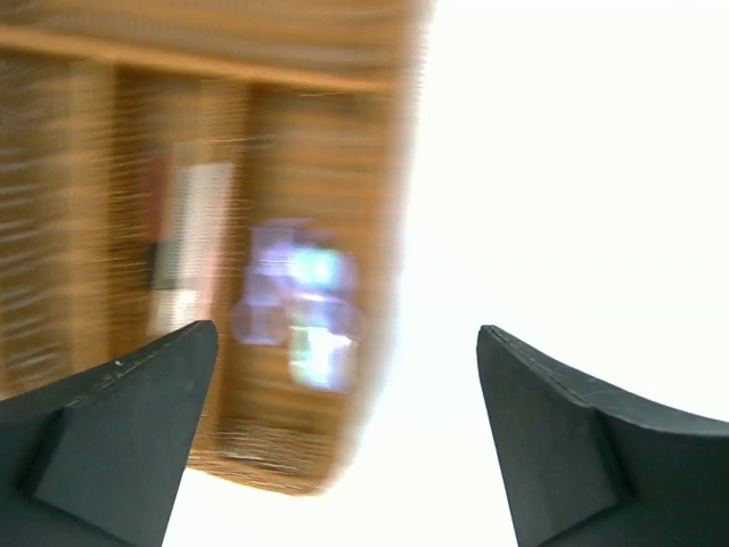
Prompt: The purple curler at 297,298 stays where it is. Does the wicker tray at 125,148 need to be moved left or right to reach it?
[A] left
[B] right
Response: B

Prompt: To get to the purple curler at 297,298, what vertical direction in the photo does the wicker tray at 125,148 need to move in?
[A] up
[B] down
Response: B

